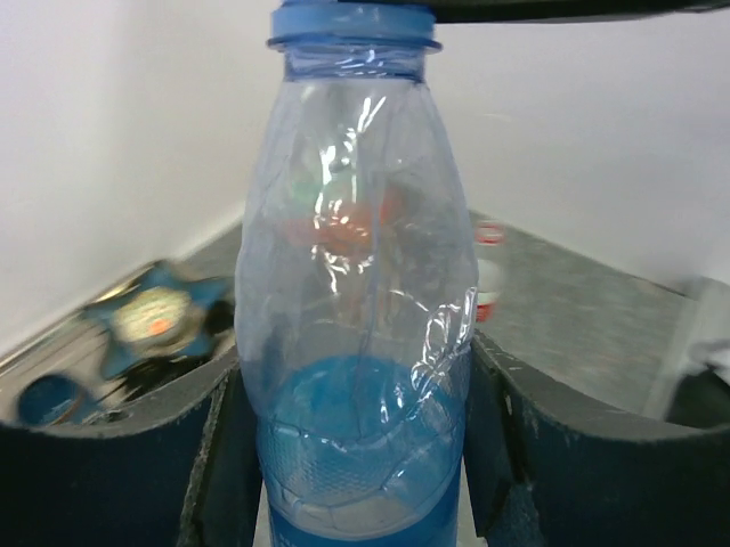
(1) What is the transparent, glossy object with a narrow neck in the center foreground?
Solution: A plastic bottle
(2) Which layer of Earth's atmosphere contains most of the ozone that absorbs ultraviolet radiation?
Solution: The stratosphere
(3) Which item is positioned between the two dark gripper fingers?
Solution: Bottle
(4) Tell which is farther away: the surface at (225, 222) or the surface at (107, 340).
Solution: surface at (225, 222)
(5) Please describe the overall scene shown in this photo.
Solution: A clear, blue-tinted plastic object with a narrow neck stands in the foreground, between dark gripper parts. Behind it is a blurred grey surface with several indistinct items, including a blue star-shaped one on the left. Pale, plain walls fill the background.
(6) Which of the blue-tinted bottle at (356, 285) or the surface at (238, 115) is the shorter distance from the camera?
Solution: blue-tinted bottle at (356, 285)
